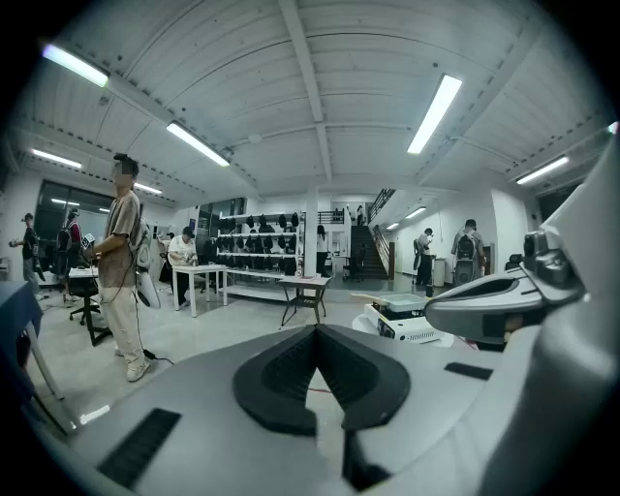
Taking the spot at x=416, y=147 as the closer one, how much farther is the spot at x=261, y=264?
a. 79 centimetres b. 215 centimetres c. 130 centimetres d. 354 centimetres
c. 130 centimetres
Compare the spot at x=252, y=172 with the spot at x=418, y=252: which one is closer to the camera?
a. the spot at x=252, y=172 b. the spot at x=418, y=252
a. the spot at x=252, y=172
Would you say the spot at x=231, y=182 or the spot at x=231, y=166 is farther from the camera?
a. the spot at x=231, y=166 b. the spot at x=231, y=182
b. the spot at x=231, y=182
